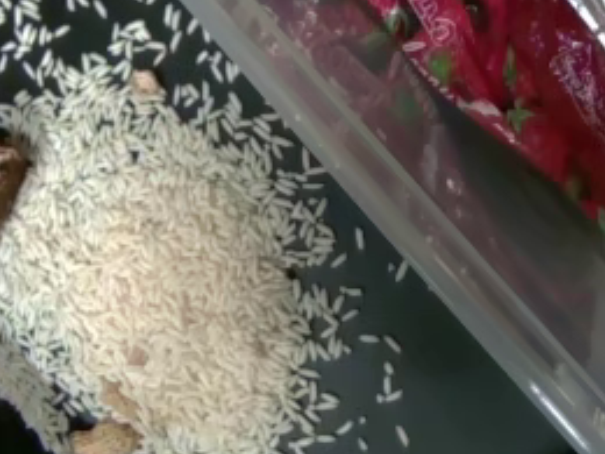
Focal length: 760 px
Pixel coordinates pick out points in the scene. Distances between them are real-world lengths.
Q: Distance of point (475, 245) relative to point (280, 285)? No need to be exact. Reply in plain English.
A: About 12 cm apart.
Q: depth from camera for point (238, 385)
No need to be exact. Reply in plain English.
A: About 25 cm.
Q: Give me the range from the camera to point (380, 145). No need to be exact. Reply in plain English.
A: Somewhere near 12 cm.
